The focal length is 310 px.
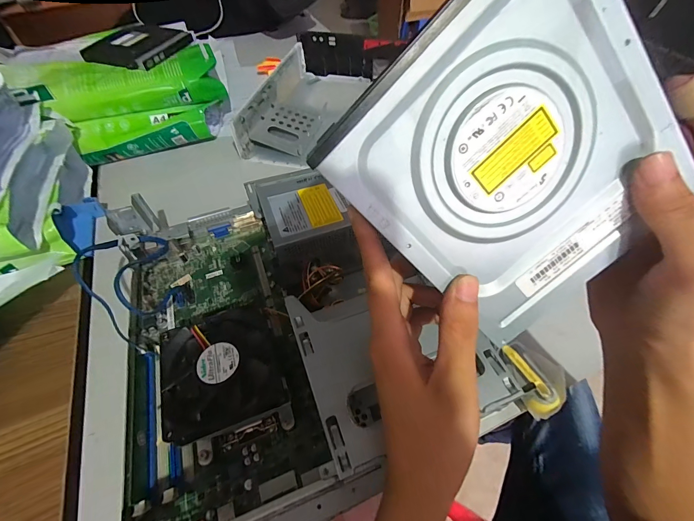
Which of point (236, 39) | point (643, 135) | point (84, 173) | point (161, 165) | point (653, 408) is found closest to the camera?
point (643, 135)

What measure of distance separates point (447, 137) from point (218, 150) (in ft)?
2.250

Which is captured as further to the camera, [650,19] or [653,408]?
[650,19]

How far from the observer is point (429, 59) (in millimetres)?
137

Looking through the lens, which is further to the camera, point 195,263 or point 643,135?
point 195,263

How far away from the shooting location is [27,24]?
4.505 ft

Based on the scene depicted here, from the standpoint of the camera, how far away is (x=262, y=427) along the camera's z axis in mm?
292

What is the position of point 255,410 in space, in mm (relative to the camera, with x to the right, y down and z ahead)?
(-71, 117, 244)

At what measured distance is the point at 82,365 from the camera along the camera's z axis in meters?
0.347

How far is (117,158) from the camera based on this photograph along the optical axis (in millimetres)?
564

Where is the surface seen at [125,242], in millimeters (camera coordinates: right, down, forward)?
(-268, -21, 379)

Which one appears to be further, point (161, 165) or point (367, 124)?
point (161, 165)

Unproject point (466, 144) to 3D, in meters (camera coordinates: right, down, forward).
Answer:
(0.058, -0.056, 0.153)

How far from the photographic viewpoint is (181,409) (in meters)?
0.245

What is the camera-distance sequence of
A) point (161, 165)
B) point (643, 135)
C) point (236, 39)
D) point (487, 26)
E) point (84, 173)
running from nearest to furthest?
1. point (487, 26)
2. point (643, 135)
3. point (84, 173)
4. point (161, 165)
5. point (236, 39)

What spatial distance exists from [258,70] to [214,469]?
2.643 ft

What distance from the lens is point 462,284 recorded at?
177 millimetres

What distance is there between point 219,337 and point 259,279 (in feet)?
0.418

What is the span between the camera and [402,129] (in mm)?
150

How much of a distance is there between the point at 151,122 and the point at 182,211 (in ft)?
0.600

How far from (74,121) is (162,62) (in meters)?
0.173

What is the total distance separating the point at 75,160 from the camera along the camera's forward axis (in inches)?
21.90

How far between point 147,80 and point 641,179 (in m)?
0.656
